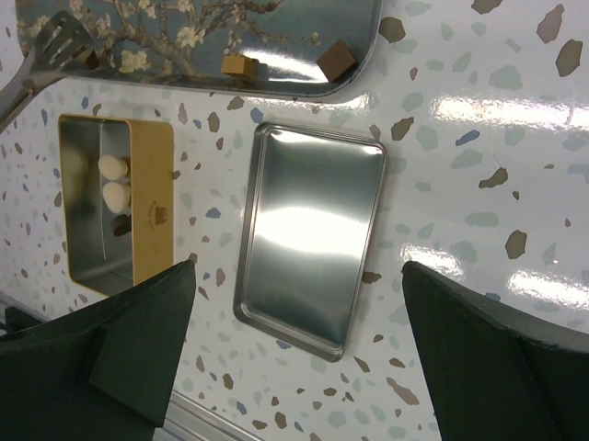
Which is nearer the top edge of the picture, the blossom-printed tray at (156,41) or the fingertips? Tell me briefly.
The blossom-printed tray at (156,41) is closer to the top edge than the fingertips.
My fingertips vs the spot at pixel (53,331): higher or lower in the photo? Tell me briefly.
The fingertips are higher in the photo.
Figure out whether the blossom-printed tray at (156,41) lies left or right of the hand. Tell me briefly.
Confirmed: left.
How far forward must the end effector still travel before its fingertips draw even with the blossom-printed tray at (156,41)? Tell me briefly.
Still 28.3 cm.
